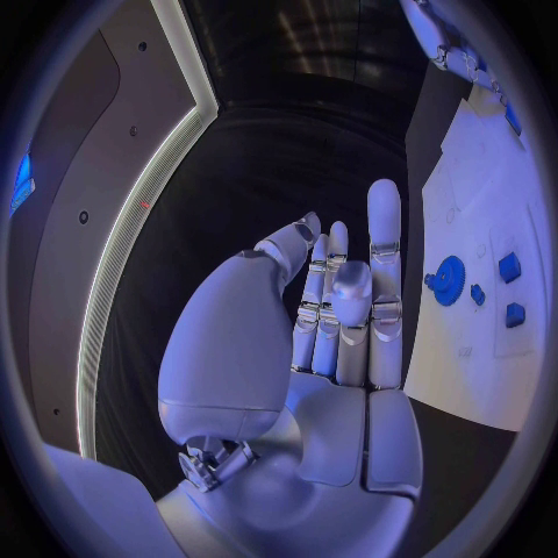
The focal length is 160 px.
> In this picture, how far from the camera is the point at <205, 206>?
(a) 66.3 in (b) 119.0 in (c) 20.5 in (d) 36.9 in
(d)
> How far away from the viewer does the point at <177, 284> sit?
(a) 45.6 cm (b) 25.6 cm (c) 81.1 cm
(c)
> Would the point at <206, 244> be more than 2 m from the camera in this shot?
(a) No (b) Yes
(a)
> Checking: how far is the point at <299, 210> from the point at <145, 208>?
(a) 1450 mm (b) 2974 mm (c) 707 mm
(a)
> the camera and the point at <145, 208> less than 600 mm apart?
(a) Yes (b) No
(b)
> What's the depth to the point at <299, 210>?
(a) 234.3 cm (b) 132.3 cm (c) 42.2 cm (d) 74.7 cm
(d)
